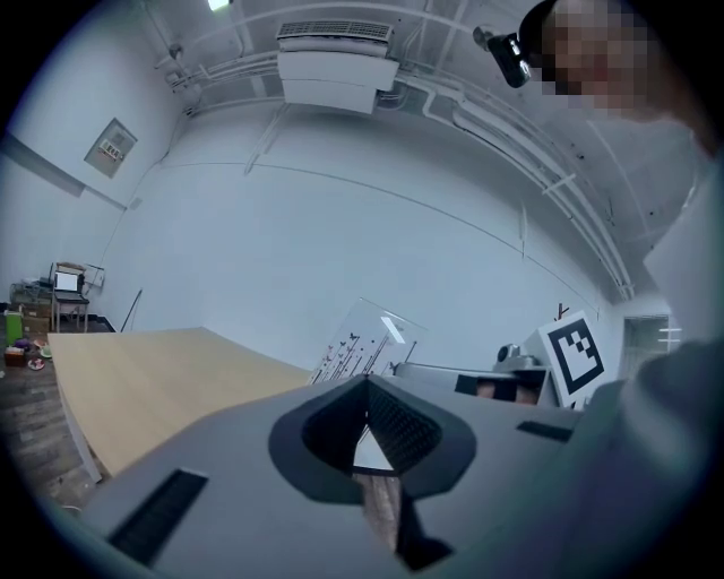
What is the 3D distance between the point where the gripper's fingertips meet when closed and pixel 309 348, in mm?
995

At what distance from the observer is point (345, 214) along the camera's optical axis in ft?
3.614

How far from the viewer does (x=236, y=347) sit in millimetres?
886

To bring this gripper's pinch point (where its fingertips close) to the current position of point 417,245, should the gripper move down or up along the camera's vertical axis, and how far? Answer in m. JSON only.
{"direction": "up", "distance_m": 0.353}

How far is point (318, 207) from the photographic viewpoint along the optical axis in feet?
3.584

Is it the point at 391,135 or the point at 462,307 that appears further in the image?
the point at 391,135

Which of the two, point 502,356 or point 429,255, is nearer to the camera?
point 502,356

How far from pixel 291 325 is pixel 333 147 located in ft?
4.700

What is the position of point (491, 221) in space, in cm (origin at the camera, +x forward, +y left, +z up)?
(120.9, -111.1, 59.3)

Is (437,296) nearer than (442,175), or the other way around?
(437,296)

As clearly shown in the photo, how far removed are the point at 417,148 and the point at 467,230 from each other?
34.21 inches

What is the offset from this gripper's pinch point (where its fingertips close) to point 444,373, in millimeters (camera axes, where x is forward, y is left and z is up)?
(26, -65, -22)

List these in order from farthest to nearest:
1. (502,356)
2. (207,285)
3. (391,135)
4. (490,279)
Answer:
1. (391,135)
2. (490,279)
3. (207,285)
4. (502,356)

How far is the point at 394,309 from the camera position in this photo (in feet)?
3.479

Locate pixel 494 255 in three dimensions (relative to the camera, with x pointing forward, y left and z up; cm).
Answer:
(117.2, -107.6, 28.3)

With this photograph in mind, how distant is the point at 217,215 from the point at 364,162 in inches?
48.35

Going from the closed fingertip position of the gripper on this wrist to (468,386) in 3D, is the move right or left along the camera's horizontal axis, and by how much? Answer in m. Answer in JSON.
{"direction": "right", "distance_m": 0.083}

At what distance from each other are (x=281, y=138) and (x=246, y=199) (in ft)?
2.310

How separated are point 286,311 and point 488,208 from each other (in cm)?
180.4

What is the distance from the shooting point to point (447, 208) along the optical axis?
1.176m

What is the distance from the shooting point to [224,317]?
963 millimetres

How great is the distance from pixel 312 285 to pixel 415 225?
0.812m

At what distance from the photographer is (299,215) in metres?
1.076

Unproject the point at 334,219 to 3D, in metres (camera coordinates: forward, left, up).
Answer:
(1.091, 0.189, 0.470)

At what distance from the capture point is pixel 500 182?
1.287m

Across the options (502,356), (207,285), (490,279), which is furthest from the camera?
(490,279)

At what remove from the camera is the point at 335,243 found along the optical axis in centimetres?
107.4
